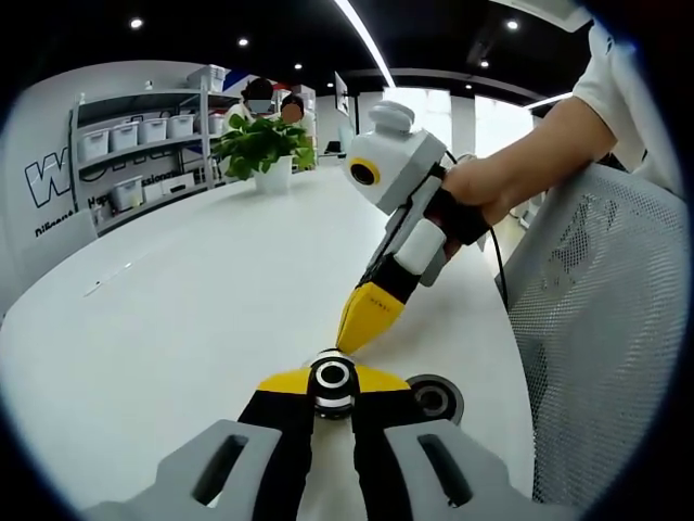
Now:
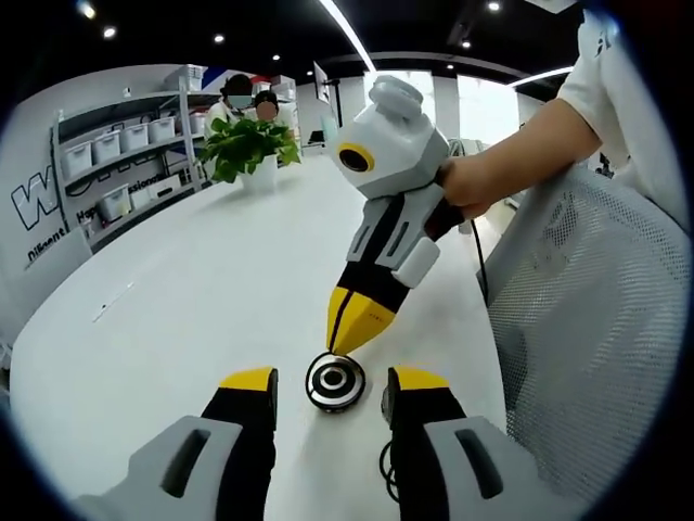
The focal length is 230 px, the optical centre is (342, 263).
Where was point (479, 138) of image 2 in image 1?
hidden
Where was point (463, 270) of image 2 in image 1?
[481, 271]
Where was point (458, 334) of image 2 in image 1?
[478, 336]
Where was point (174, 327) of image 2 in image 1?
[164, 307]
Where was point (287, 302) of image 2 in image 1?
[290, 291]
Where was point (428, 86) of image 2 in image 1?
[446, 105]
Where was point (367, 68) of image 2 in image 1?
[386, 84]
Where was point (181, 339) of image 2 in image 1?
[170, 319]
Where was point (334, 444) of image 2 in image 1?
[329, 454]
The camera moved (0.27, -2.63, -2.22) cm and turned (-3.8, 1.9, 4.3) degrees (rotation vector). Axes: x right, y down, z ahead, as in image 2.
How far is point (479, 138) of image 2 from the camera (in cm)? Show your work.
In image 1: hidden, so can't triangulate
Estimated depth: about 418.1 cm
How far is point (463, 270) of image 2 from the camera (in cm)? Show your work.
In image 1: (481, 271)
Lens distortion: too large to triangulate
Estimated depth: about 28.1 cm
